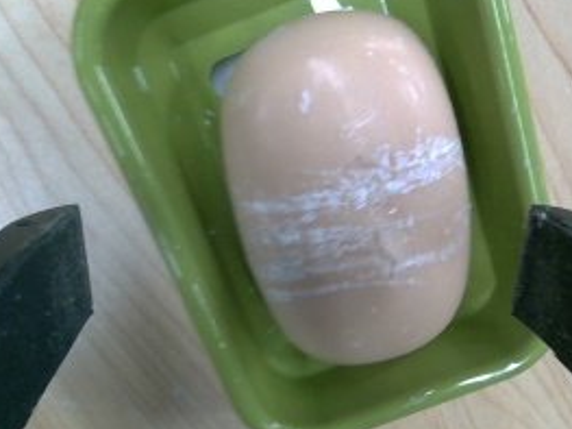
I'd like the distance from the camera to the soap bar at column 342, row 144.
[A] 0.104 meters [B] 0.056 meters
[A]
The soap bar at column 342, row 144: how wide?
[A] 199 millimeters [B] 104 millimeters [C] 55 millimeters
[C]
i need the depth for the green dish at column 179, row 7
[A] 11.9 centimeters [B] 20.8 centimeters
[A]
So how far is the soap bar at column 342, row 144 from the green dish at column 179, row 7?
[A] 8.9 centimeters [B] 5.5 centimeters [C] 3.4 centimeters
[B]
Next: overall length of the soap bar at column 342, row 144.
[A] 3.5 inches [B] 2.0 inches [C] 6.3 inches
[A]
